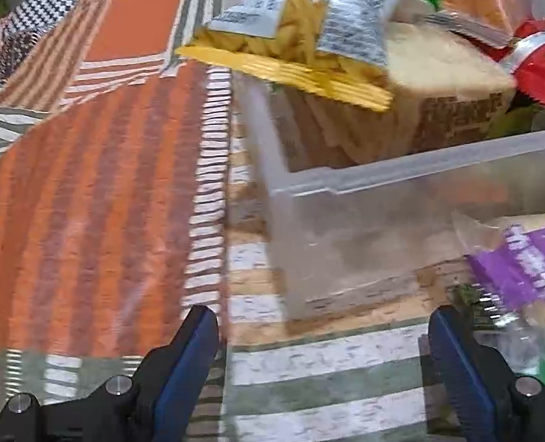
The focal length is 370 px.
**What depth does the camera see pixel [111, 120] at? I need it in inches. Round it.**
The camera is 9 inches from pixel [111, 120].

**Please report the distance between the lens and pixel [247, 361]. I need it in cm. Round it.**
Looks like 13 centimetres.

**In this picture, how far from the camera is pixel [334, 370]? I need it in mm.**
That's 125 millimetres.

